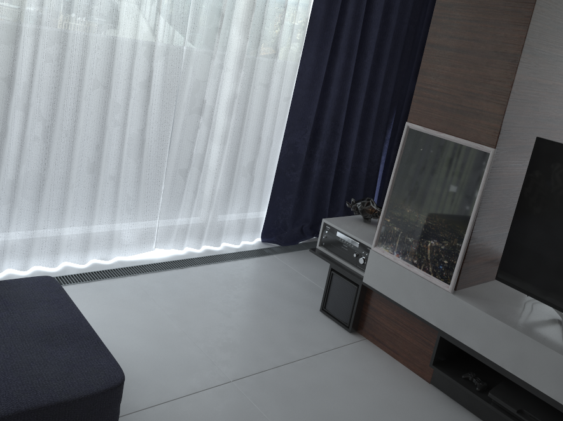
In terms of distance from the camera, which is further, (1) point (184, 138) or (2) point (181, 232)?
(2) point (181, 232)

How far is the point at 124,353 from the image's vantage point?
103 inches

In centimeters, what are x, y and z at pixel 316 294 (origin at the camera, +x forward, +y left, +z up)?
(357, -22, -51)

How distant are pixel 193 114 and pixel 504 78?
1808 mm

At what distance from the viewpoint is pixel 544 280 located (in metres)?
2.55

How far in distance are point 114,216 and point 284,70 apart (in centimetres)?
147

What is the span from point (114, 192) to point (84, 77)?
27.7 inches

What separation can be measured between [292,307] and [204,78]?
4.79ft

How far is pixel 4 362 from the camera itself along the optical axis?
6.25ft

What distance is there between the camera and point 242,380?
2.61 m

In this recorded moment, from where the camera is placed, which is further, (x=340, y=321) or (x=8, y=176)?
(x=340, y=321)

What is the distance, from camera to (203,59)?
10.9 ft

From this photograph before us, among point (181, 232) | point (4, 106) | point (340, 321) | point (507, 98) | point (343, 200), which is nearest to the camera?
point (507, 98)

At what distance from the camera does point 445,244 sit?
271 centimetres

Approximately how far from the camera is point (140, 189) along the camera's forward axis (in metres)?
3.35

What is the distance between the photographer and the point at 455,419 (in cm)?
266

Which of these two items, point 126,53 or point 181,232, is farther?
point 181,232

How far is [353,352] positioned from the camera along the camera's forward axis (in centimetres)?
302

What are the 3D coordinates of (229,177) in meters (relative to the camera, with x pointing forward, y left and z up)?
(3.78, 0.35, 0.22)

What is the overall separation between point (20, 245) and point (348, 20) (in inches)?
103

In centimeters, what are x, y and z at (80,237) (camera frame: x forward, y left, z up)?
(325, 115, -15)

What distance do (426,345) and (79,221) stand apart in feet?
6.55

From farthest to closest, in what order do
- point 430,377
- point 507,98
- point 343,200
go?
1. point 343,200
2. point 430,377
3. point 507,98
